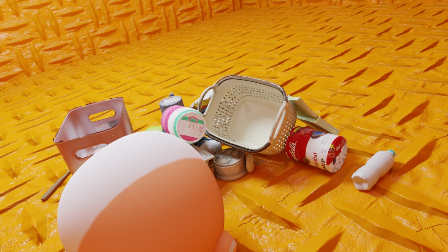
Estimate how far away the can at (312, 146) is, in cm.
77.2
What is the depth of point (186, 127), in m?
0.79
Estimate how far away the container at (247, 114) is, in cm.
83.6
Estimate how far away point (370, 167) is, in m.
0.68
